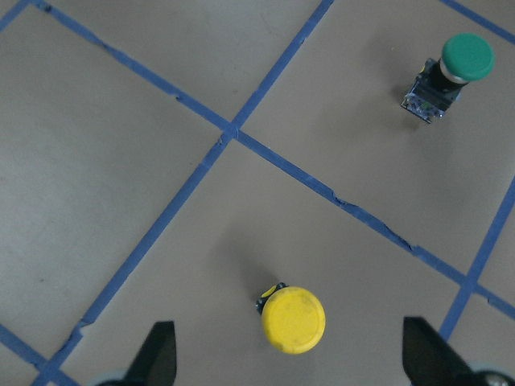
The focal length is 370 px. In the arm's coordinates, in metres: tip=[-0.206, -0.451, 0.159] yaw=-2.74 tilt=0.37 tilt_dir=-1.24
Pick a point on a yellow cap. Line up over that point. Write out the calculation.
Yellow cap: at (294, 315)
Going straight down, the gripper lands at: (275, 316)
Gap right in the image ≈ 0.012 m
Gap up in the image ≈ 0.000 m
Image right, in the arm's axes = (cos(yaw), sin(yaw)) = (cos(-2.74), sin(-2.74)) = (-0.920, -0.391)
Image up, in the arm's axes = (-sin(yaw), cos(yaw)) = (0.391, -0.920)
Move = gap right * image right + gap up * image up = 0.012 * (-0.920, -0.391) + 0.000 * (0.391, -0.920) = (-0.011, -0.005) m
New position = tip + move = (-0.206, -0.451) + (-0.011, -0.005) = (-0.217, -0.456) m
Length of the move = sqrt((-0.011)^2 + (-0.005)^2) = 0.012 m
Lined up before the move (within 0.02 m)? 0.012 < 0.02, so yes
